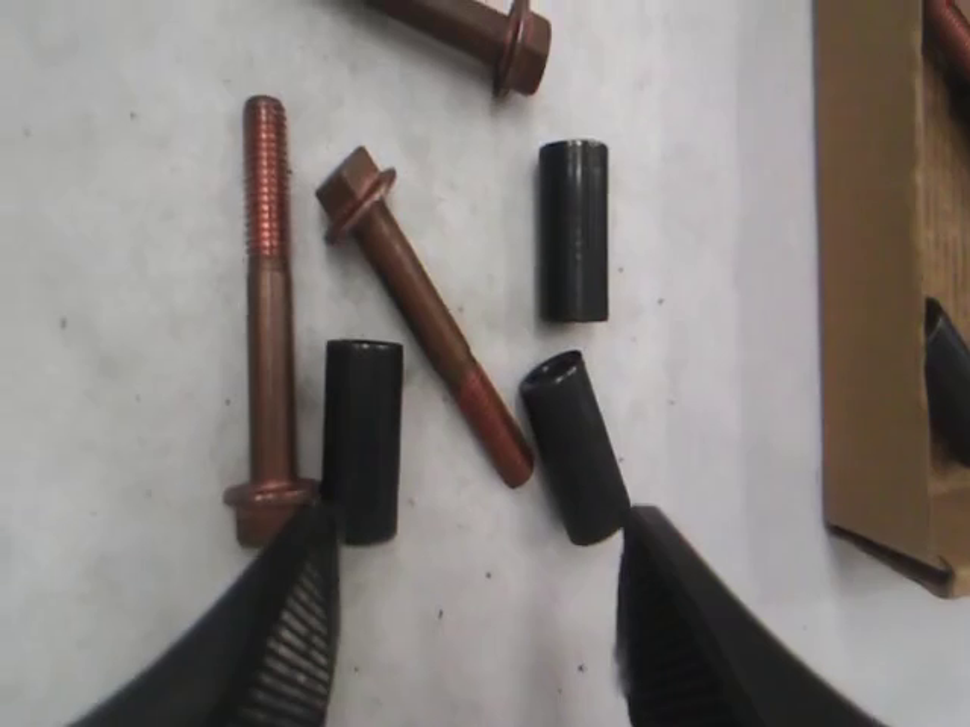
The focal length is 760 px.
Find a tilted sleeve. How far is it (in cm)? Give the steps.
Position in the image: (576, 446)
Edge pixels: (546, 361), (604, 538)
Apparent size = sqrt((604 - 546)**2 + (538 - 361)**2) = 186 px
Real size ~ 4.2 cm
Depth = focal length * real size / apparent size = 760 * 4.2 / 186 = 17.2 cm
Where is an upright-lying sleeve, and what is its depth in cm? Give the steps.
Position in the image: (362, 439)
Edge pixels: (358, 546), (365, 341)
Apparent size = sqrt((365 - 358)**2 + (546 - 341)**2) = 205 px
Real size ~ 4.2 cm
Depth = focal length * real size / apparent size = 760 * 4.2 / 205 = 15.6 cm
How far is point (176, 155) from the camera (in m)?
0.156
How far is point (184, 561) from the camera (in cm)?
16.4
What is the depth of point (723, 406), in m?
0.204
